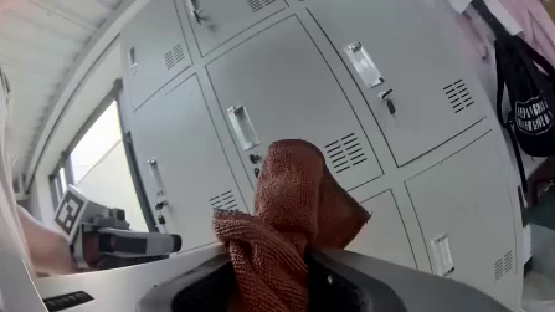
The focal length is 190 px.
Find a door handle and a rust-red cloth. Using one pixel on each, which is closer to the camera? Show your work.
Door handle: pixel (237, 114), depth ≈ 40.2 cm
Rust-red cloth: pixel (302, 206), depth ≈ 9.1 cm
Depths: 9.1 < 40.2
Closer to the camera: rust-red cloth
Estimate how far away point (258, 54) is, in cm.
39.4
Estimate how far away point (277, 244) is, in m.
0.077
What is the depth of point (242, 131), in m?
0.396
